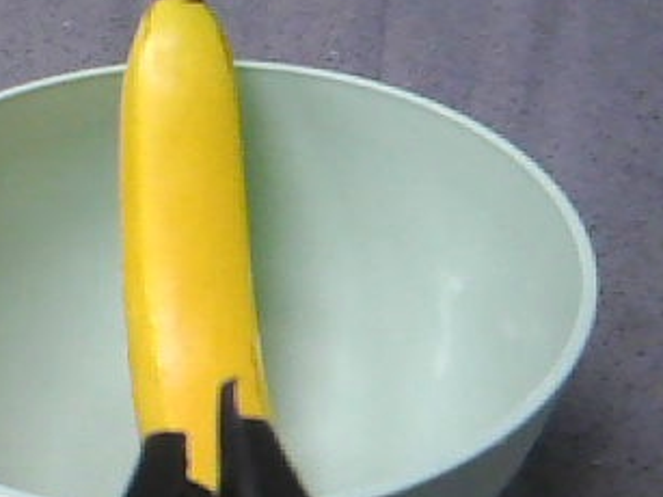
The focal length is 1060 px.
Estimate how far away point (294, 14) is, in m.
0.656
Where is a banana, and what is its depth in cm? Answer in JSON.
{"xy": [186, 236], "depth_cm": 31.4}
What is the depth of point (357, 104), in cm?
35.0
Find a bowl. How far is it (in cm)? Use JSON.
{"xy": [426, 269], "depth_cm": 33.8}
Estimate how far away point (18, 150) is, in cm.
35.1
